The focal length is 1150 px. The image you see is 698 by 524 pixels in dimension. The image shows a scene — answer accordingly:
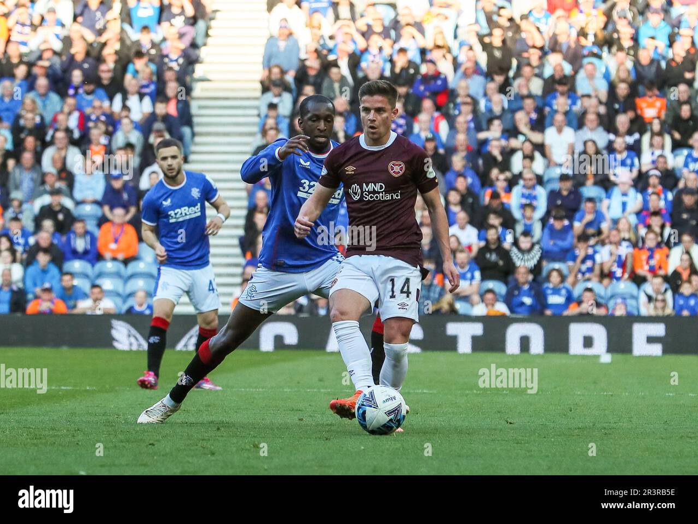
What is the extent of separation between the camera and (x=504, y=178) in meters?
18.8

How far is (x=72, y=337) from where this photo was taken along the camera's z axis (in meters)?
18.1

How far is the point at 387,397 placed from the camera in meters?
7.41

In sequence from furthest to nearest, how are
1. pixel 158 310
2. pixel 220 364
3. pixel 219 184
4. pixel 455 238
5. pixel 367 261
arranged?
pixel 219 184
pixel 455 238
pixel 220 364
pixel 158 310
pixel 367 261

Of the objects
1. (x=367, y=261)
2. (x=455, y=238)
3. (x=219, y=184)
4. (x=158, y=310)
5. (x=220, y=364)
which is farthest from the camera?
(x=219, y=184)

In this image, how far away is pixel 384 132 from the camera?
7.83 meters

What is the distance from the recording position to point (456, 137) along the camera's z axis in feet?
63.7

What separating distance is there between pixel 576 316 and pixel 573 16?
645 cm

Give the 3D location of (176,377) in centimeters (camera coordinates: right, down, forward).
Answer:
(-197, 131, 1309)

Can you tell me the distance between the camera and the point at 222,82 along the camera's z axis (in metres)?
22.6

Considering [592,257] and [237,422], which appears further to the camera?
[592,257]

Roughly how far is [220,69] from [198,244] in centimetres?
1119

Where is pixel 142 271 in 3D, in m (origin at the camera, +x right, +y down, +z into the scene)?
(-3.40, 0.16, 18.91)

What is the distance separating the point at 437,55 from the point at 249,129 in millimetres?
3916

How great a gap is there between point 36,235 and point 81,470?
1401 centimetres

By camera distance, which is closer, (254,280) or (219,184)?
(254,280)

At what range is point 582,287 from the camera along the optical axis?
18.0m

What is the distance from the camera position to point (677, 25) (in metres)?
20.5

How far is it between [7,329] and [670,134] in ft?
37.2

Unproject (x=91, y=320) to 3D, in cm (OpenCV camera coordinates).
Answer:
(-405, 92, 1802)

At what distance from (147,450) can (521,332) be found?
11.2 m

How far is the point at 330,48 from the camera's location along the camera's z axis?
2111 cm

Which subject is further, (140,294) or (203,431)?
(140,294)
